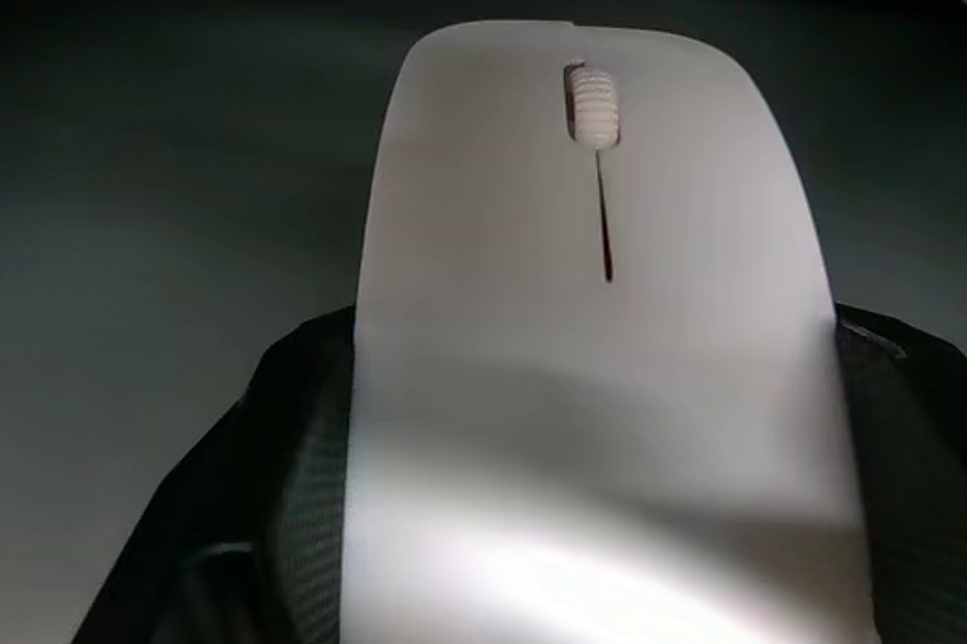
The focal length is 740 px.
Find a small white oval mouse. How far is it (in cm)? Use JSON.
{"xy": [602, 486], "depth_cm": 7.3}
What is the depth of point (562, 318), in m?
0.082
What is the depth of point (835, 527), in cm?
7.5
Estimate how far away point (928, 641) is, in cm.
6.5
